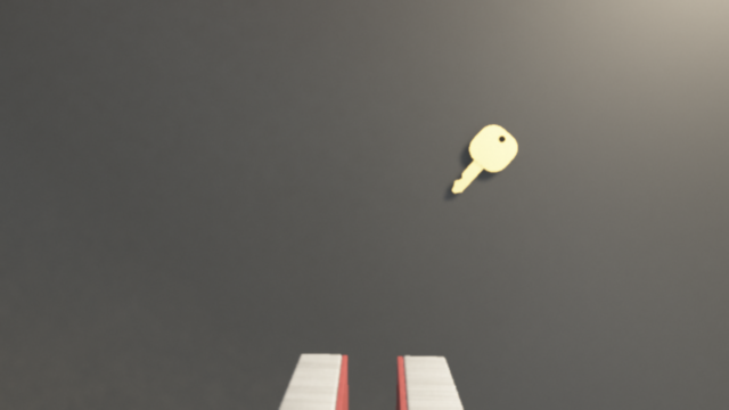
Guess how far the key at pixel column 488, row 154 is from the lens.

25.7 cm.

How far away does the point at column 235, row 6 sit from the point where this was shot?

27.5 cm.

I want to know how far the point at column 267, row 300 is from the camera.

27.0 cm.

